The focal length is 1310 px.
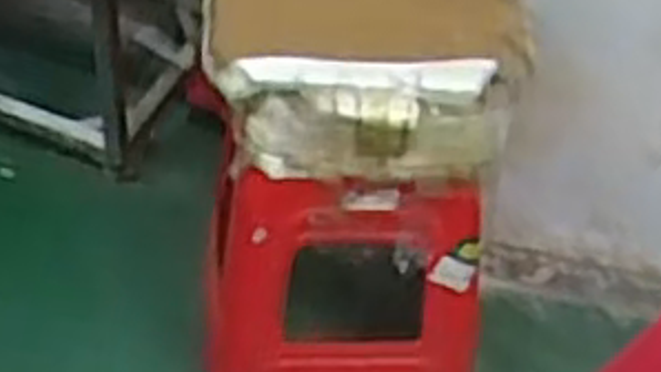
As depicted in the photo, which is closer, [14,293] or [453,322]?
[453,322]

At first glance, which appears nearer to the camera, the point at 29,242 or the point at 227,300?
the point at 227,300

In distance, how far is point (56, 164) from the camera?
1885 millimetres

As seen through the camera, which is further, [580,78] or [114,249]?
[114,249]

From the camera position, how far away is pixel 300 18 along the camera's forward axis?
140.3 centimetres

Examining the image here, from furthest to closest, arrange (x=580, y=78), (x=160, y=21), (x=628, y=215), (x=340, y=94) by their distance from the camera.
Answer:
(x=160, y=21)
(x=628, y=215)
(x=580, y=78)
(x=340, y=94)

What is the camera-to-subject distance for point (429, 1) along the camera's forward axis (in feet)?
4.70

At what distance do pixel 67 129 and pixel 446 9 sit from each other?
2.196 ft

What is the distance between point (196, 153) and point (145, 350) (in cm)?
29.8

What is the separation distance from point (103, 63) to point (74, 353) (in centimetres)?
43.9

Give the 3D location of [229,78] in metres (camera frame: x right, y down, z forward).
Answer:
(-0.105, -0.111, 1.358)

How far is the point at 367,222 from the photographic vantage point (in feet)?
4.91

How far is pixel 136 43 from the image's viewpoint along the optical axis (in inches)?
76.27

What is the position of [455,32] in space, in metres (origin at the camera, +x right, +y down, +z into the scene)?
(0.137, -0.169, 1.451)

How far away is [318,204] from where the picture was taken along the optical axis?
1.46m

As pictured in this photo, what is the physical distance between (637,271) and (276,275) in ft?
1.88

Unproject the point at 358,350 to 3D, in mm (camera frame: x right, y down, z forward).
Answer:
(34, 206, 1643)

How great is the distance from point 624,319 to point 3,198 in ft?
2.95

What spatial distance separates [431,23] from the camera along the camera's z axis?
1440mm

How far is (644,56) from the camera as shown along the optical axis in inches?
59.26

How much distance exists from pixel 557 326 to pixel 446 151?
0.49 meters

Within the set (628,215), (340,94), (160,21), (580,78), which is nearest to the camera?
(340,94)

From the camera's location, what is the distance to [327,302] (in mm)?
1582
